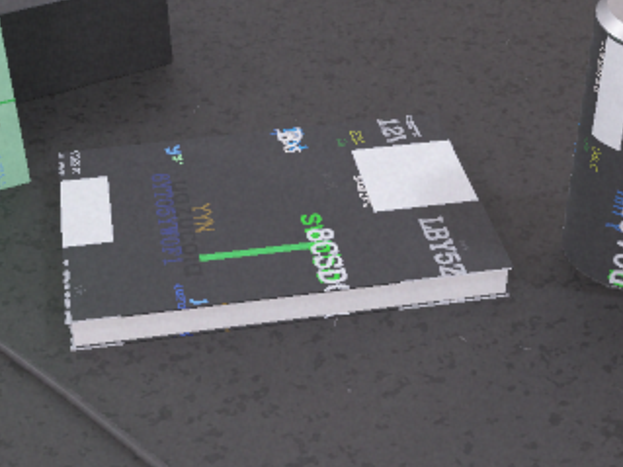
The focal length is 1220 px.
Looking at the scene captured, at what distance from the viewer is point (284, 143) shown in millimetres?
607

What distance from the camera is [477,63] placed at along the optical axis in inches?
27.63

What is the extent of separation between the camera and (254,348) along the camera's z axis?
1.668 ft

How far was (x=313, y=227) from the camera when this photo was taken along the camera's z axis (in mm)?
550

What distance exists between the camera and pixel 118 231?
1.803ft
